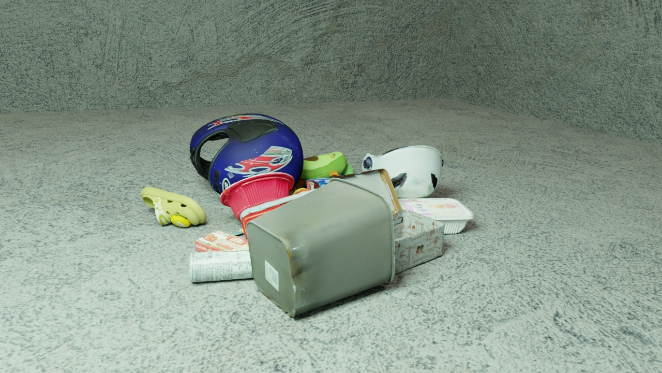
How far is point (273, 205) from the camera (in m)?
1.084
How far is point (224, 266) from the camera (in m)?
0.911
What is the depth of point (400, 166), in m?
1.258
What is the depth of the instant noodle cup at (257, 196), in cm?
118.2
